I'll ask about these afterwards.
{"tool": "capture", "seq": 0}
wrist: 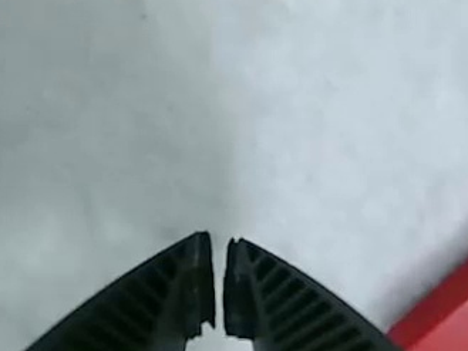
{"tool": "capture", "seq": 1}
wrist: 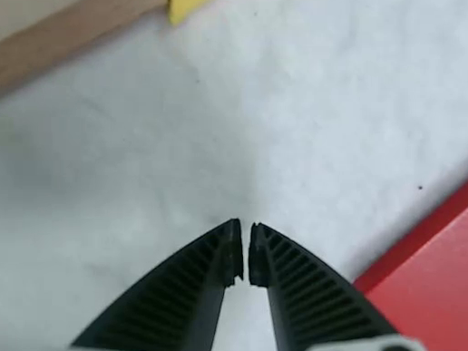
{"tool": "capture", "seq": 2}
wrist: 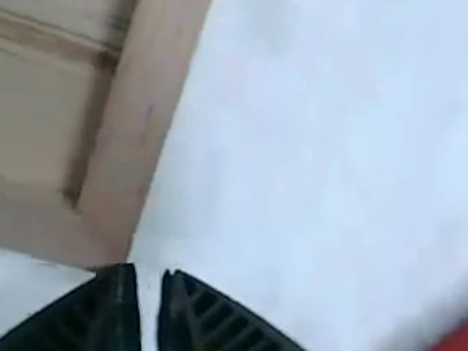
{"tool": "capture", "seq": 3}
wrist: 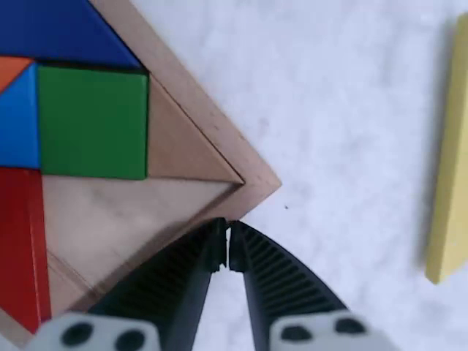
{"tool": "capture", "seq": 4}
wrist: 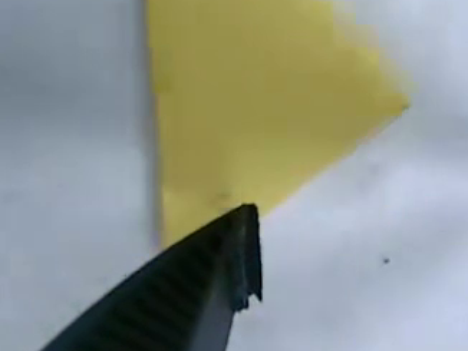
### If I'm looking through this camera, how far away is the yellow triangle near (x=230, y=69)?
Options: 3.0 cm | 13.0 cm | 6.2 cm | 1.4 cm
13.0 cm

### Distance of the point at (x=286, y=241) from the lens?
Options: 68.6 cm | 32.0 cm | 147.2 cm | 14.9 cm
14.9 cm

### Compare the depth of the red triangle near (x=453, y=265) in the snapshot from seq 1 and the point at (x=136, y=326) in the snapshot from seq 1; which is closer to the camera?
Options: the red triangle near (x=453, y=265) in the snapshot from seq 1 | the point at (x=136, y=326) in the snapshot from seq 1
the point at (x=136, y=326) in the snapshot from seq 1

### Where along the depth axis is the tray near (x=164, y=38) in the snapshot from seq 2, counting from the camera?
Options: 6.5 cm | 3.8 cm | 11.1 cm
11.1 cm

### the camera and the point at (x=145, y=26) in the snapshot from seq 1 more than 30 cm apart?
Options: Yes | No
No

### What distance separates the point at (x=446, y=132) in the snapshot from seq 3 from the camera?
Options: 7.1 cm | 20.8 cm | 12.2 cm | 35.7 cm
12.2 cm

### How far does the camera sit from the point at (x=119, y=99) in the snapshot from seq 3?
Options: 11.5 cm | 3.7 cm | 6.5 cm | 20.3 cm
11.5 cm

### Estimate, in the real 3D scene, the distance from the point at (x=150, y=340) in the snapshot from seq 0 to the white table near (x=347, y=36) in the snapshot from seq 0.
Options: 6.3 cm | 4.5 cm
6.3 cm

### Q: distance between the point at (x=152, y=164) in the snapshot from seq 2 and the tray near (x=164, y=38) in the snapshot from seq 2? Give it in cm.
2.0 cm

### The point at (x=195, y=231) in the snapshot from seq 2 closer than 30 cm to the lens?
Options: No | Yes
Yes

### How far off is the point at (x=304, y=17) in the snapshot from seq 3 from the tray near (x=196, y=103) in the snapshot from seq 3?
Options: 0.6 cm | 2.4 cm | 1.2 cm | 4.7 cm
4.7 cm

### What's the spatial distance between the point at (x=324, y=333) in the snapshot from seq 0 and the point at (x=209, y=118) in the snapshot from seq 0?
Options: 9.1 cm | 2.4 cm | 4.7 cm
4.7 cm

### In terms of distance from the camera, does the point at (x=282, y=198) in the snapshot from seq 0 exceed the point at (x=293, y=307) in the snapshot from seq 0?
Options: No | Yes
Yes

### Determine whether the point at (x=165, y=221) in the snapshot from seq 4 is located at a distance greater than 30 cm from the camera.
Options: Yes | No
No

